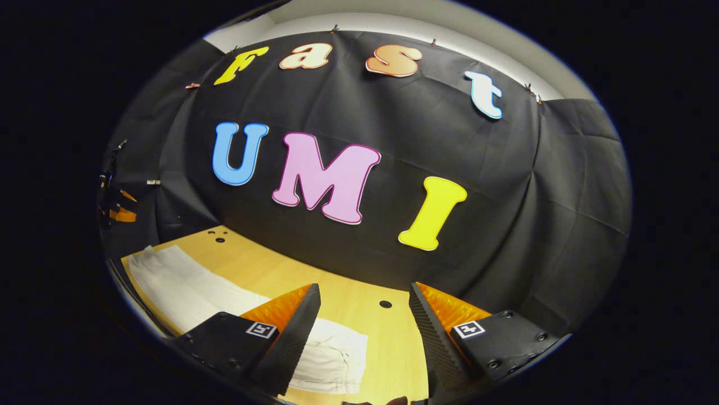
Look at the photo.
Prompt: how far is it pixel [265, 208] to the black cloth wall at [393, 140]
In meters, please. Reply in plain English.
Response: The actual distance between pixel [265, 208] and the black cloth wall at [393, 140] is close to 0.53 m.

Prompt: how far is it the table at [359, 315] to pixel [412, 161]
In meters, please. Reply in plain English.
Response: The actual distance between the table at [359, 315] and pixel [412, 161] is close to 0.60 m.

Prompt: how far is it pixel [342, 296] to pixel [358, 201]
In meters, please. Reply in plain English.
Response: The actual distance between pixel [342, 296] and pixel [358, 201] is close to 0.41 m.

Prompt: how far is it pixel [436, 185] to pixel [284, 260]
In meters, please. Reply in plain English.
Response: The actual distance between pixel [436, 185] and pixel [284, 260] is close to 0.72 m.

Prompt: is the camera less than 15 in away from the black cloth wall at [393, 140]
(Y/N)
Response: N

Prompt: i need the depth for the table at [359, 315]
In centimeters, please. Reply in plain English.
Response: In camera coordinates, the table at [359, 315] has a depth of 51 cm.

